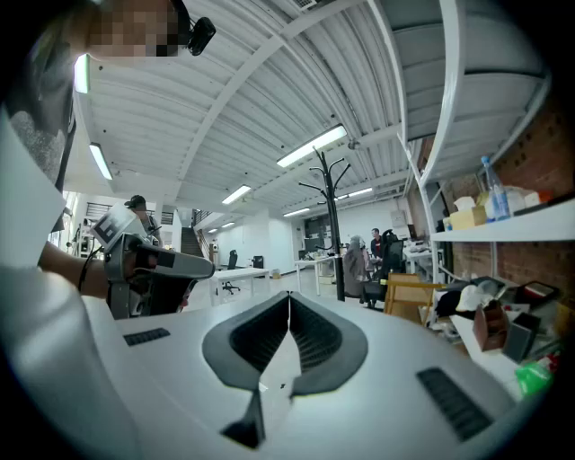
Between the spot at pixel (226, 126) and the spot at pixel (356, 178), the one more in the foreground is the spot at pixel (226, 126).
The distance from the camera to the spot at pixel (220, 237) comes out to 5.88 m.
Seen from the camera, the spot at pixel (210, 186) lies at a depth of 3.32 m.
